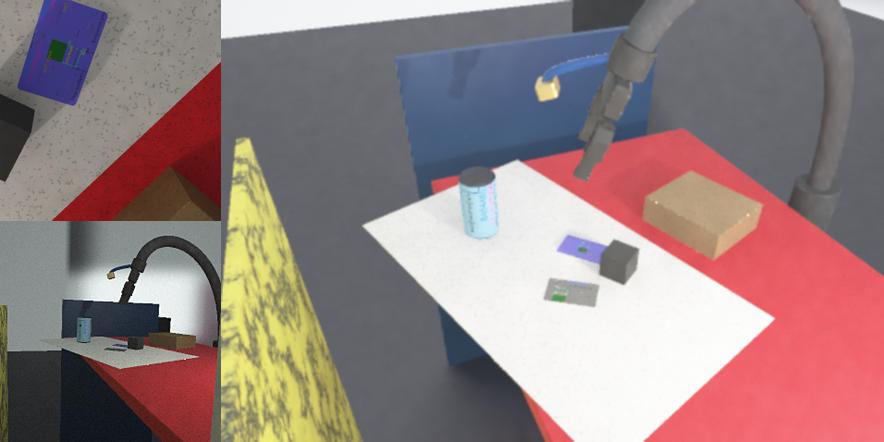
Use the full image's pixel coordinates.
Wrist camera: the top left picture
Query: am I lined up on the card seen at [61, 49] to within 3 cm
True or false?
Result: False
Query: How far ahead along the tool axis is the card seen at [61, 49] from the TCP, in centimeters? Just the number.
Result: 17.0
